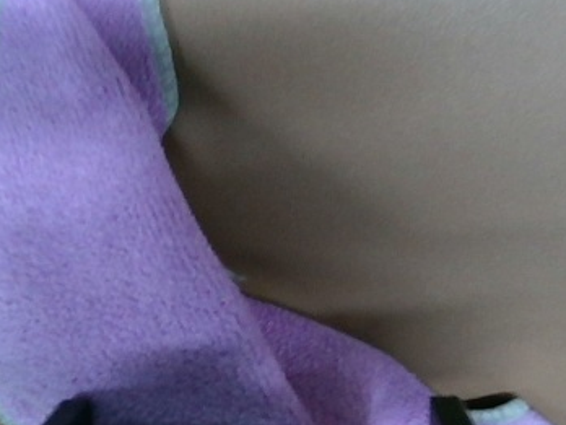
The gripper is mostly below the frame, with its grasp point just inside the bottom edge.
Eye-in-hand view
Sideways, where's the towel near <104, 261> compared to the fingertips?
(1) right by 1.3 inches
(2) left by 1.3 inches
2
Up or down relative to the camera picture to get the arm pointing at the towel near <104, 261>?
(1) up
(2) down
1
